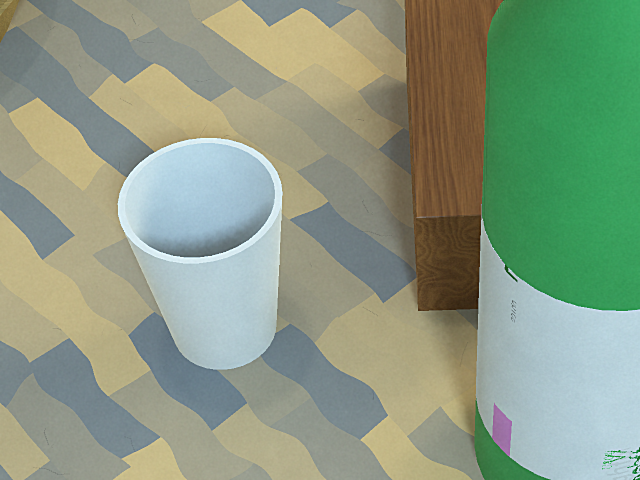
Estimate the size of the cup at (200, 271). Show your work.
Physical size ~ 10.5 cm
Edge pixels: (200, 138), (200, 365)
Size in pixels = 365 - 138 = 227 px
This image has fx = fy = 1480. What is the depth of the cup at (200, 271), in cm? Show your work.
Depth = focal length * physical size / size in pixels = 1480 * 10.5 / 227 = 68.5 cm
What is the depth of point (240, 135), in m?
0.763
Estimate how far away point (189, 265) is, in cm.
59.6
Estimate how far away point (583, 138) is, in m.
0.431
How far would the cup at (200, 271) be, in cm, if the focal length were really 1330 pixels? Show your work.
Depth = focal length * physical size / size in pixels = 1330 * 10.5 / 227 = 61.5 cm
